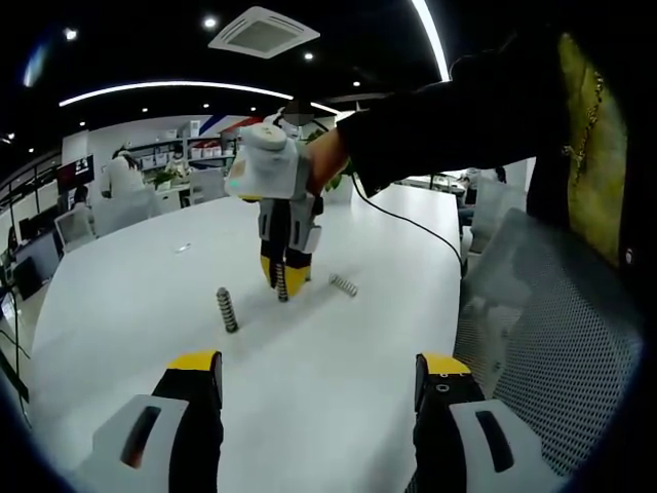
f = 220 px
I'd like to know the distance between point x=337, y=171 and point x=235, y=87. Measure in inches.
The distance separating point x=337, y=171 and point x=235, y=87 is roughly 170in.
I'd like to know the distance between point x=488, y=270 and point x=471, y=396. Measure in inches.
The distance separating point x=488, y=270 and point x=471, y=396 is roughly 12in.
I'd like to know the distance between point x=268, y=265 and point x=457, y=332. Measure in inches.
The distance separating point x=268, y=265 and point x=457, y=332 is roughly 11in.
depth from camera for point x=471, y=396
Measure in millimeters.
Measured from the camera, point x=471, y=396 is 58mm away.
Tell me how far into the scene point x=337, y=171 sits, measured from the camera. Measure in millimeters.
The depth of point x=337, y=171 is 251mm.
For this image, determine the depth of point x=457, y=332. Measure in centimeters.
Point x=457, y=332 appears at a camera distance of 25cm.
